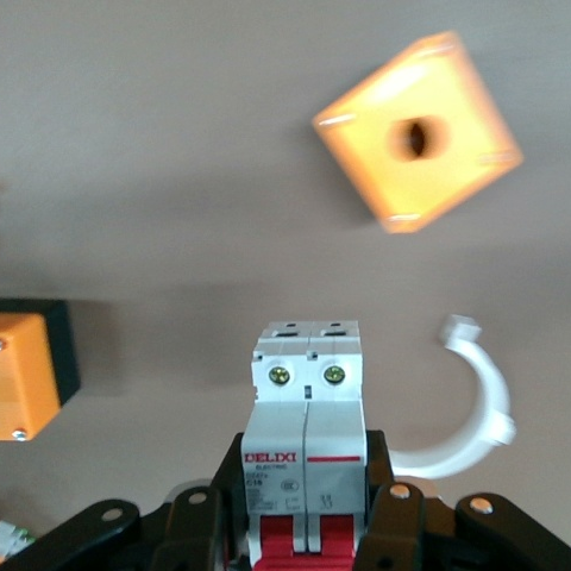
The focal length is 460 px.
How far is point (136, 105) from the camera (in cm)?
29.1
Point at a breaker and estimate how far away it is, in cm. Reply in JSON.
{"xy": [303, 445], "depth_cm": 13.2}
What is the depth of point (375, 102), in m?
0.232
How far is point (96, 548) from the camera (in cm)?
9.7
